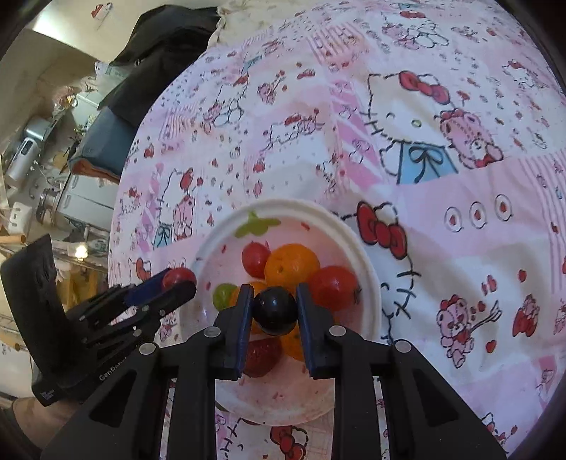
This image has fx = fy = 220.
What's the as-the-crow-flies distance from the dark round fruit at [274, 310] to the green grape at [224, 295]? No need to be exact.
10 cm
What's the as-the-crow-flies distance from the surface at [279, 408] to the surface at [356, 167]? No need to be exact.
20 cm
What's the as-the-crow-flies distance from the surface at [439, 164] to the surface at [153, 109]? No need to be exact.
53 cm
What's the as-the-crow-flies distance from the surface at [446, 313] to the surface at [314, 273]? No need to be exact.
10 cm
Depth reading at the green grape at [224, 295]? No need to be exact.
19 cm
